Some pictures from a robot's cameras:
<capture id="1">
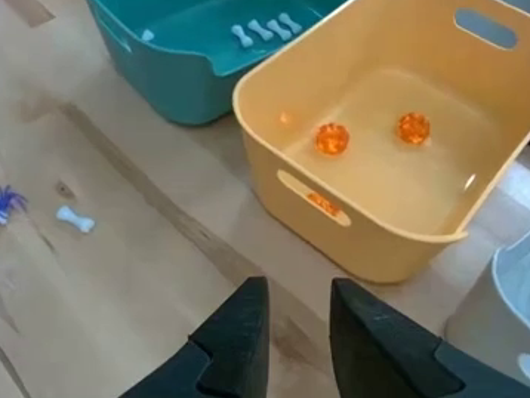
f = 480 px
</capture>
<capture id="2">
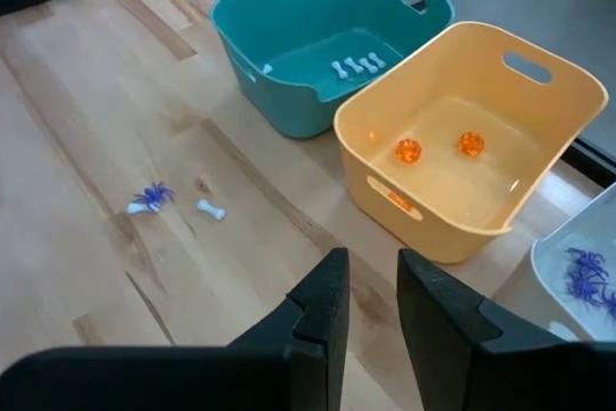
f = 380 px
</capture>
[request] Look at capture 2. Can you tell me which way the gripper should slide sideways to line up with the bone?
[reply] left
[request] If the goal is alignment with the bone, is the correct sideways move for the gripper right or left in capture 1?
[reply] left
